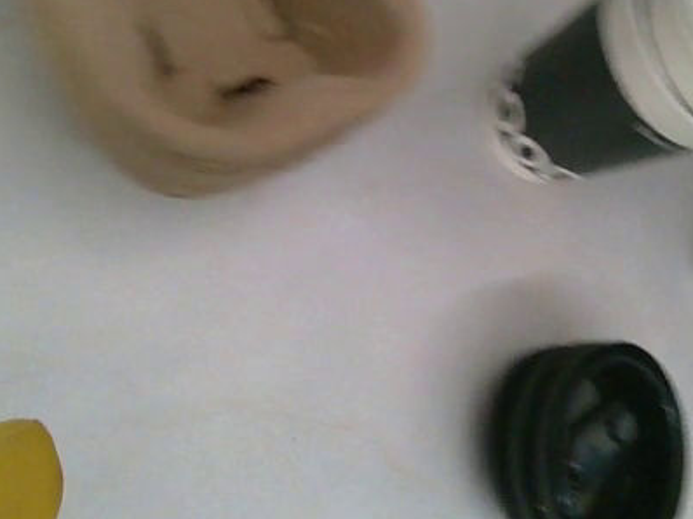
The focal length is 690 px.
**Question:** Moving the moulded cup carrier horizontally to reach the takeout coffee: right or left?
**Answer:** right

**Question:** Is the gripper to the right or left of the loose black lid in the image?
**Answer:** left

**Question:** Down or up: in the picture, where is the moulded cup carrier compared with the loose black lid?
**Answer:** up

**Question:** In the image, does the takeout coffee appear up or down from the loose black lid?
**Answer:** up

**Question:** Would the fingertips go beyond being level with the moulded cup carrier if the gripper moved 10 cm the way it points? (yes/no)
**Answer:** no

